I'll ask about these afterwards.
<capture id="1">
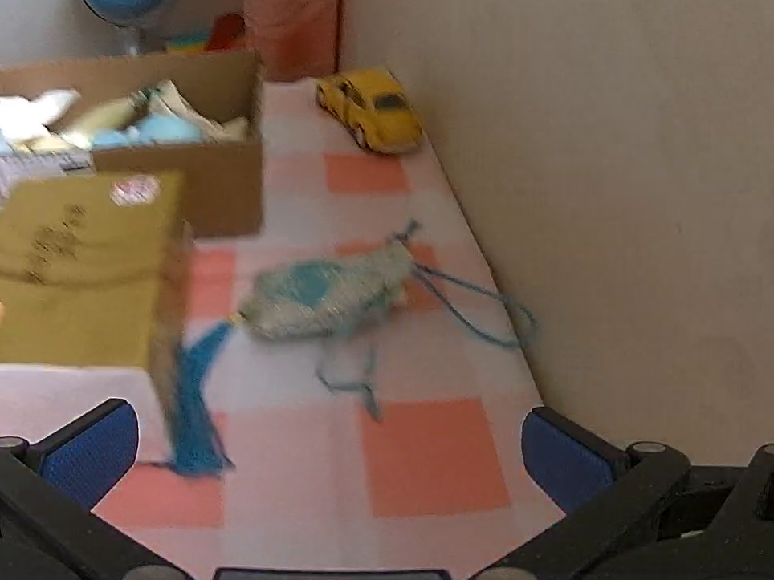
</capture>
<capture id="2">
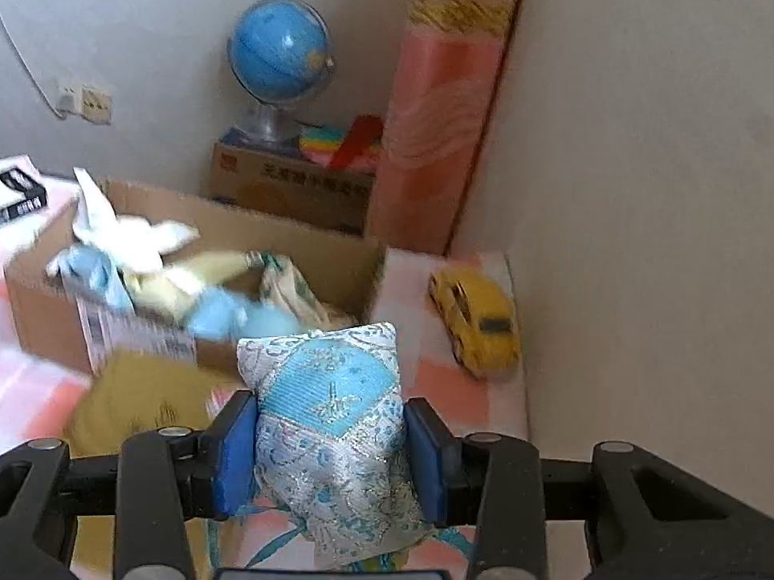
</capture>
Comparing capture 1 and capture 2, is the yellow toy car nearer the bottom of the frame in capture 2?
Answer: yes
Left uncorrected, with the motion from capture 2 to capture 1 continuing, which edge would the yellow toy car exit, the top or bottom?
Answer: top
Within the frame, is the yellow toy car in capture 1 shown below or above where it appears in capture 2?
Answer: above
